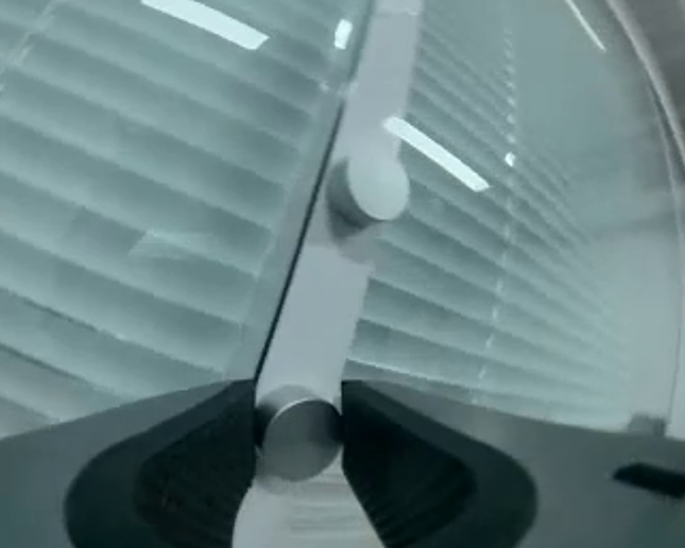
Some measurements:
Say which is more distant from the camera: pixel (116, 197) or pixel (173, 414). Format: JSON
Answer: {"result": "pixel (116, 197)"}
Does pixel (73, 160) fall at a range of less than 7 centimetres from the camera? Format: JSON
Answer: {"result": false}
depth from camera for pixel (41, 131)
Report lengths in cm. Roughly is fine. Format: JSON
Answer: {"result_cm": 10}
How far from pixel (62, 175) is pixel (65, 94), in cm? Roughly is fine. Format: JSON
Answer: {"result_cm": 4}
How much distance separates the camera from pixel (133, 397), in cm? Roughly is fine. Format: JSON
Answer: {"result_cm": 12}
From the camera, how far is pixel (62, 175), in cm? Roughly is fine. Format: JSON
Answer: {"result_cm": 10}
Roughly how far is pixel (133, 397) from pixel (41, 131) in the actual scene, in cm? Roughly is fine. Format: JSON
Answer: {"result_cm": 13}
